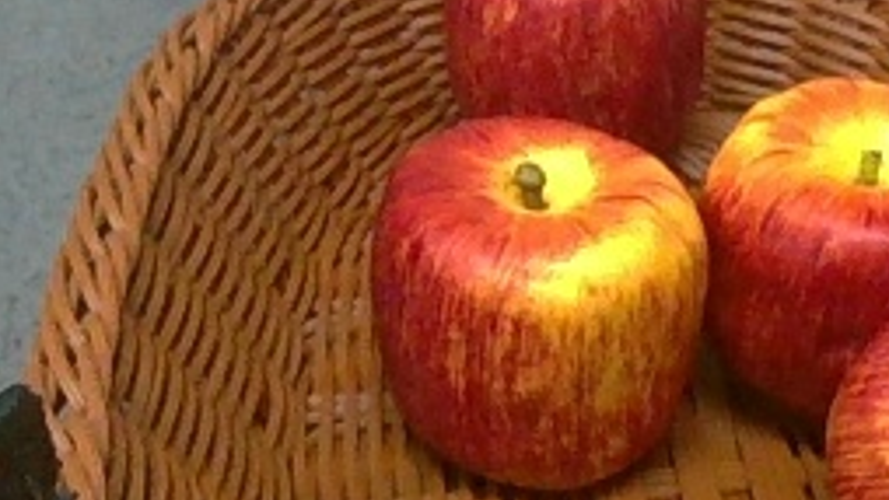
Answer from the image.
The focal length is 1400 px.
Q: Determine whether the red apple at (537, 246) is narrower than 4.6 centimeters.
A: nope
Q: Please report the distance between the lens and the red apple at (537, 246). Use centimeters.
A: 26.3 centimeters
